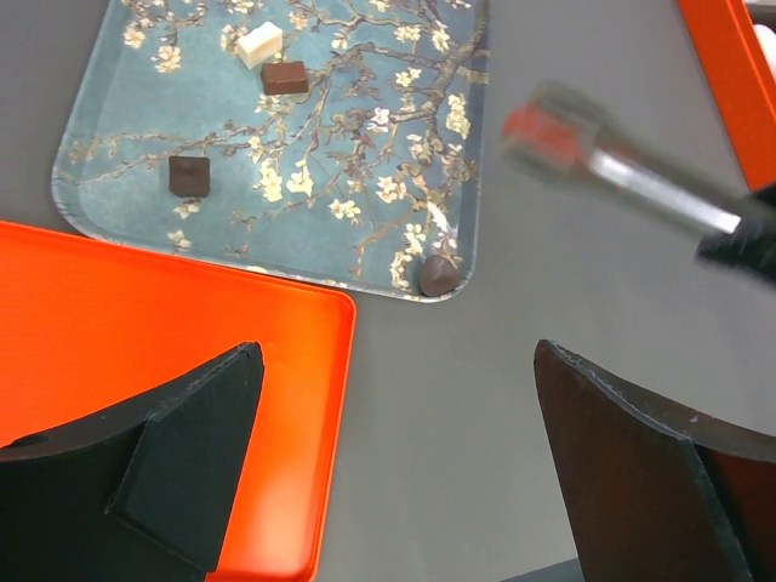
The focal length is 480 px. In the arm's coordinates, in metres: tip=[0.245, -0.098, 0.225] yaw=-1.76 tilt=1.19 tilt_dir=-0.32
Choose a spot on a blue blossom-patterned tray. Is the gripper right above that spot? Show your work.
Blue blossom-patterned tray: at (346, 181)
Going straight down, the gripper lands at: (312, 399)
Error right in the image: about 0.017 m
Error up in the image: about 0.172 m
Image right, in the arm's axes = (cos(yaw), sin(yaw)) = (cos(-1.76), sin(-1.76)) = (-0.188, -0.982)
Image up, in the arm's axes = (-sin(yaw), cos(yaw)) = (0.982, -0.188)
Move = error right * image right + error up * image up = 0.017 * (-0.188, -0.982) + 0.172 * (0.982, -0.188) = (0.166, -0.049) m
Goal = tip + move = (0.245, -0.098) + (0.166, -0.049) = (0.411, -0.147) m
Distance to move = sqrt(0.166^2 + (-0.049)^2) = 0.173 m
Lined up (within 0.02 m)? 0.173 >= 0.02, so no
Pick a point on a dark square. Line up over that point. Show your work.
Dark square: at (189, 172)
Going straight down, the gripper lands at: (312, 399)
Error right in the image: about -0.097 m
Error up in the image: about 0.151 m
Image right, in the arm's axes = (cos(yaw), sin(yaw)) = (cos(-1.76), sin(-1.76)) = (-0.188, -0.982)
Image up, in the arm's axes = (-sin(yaw), cos(yaw)) = (0.982, -0.188)
Move = error right * image right + error up * image up = -0.097 * (-0.188, -0.982) + 0.151 * (0.982, -0.188) = (0.167, 0.067) m
Goal = tip + move = (0.245, -0.098) + (0.167, 0.067) = (0.412, -0.031) m
Distance to move = sqrt(0.167^2 + 0.067^2) = 0.180 m
Already lined up (within 0.02 m)? 0.180 >= 0.02, so no
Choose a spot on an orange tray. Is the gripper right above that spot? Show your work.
Orange tray: at (119, 318)
Going straight down, the gripper lands at: (312, 399)
Error right in the image: about -0.131 m
Error up in the image: about 0.049 m
Image right, in the arm's axes = (cos(yaw), sin(yaw)) = (cos(-1.76), sin(-1.76)) = (-0.188, -0.982)
Image up, in the arm's axes = (-sin(yaw), cos(yaw)) = (0.982, -0.188)
Move = error right * image right + error up * image up = -0.131 * (-0.188, -0.982) + 0.049 * (0.982, -0.188) = (0.073, 0.119) m
Goal = tip + move = (0.245, -0.098) + (0.073, 0.119) = (0.318, 0.021) m
Distance to move = sqrt(0.073^2 + 0.119^2) = 0.140 m
Lined up (within 0.02 m)? 0.140 >= 0.02, so no
